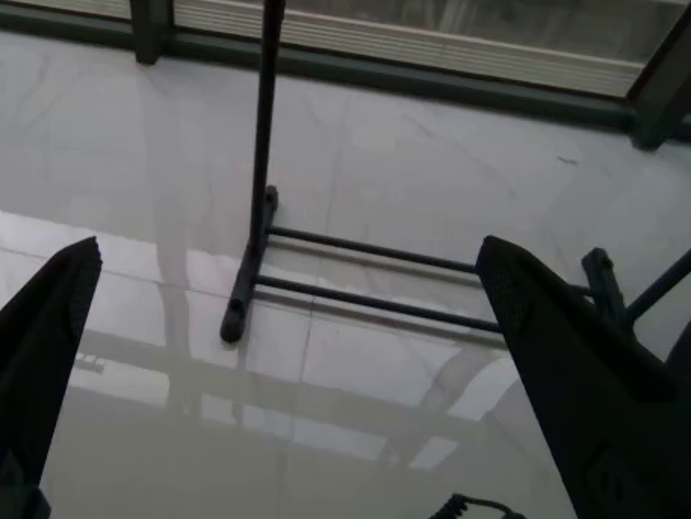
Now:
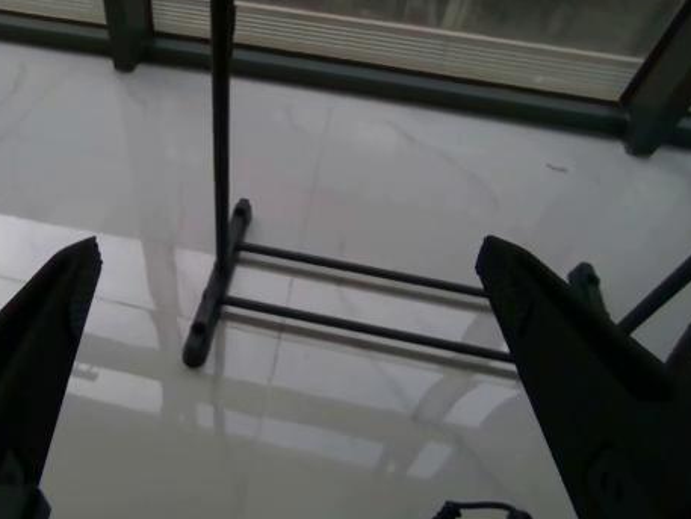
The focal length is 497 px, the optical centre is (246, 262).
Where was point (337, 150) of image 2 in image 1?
[356, 141]
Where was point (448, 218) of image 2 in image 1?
[465, 206]
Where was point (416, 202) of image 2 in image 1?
[434, 190]
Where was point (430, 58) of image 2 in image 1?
[443, 54]
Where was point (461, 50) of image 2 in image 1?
[474, 47]
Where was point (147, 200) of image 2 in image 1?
[176, 186]
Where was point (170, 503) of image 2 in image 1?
[216, 466]
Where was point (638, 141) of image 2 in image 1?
[644, 136]
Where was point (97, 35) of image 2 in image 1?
[120, 29]
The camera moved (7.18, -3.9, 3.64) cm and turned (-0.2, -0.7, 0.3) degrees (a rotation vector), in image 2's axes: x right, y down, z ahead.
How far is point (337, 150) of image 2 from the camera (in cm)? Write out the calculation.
Match in image 1: (356, 141)
Lens distortion: small
Corrected for the turn = (356, 141) rotated by (0.2, 0.7, -0.3) degrees = (362, 138)
Parallax in x = 362 - 337 = 25 px
Pixels from centre = 362 - 246 = 116 px
Depth = (focal length · move right - pixels from centre · move ahead) / parallax = (497 · 7.18 - 116 · 3.64) / 25 = (3568.46 - 422.24) / 25 = 3146.22 / 25 = 125.8 cm
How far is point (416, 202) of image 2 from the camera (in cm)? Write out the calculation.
Match in image 1: (434, 190)
Lens distortion: small
Corrected for the turn = (434, 190) rotated by (0.2, 0.7, -0.3) degrees = (441, 187)
Parallax in x = 441 - 416 = 25 px
Pixels from centre = 441 - 246 = 195 px
Depth = (focal length · move right - pixels from centre · move ahead) / parallax = (497 · 7.18 - 195 · 3.64) / 25 = (3568.46 - 709.8) / 25 = 2858.66 / 25 = 114.3 cm
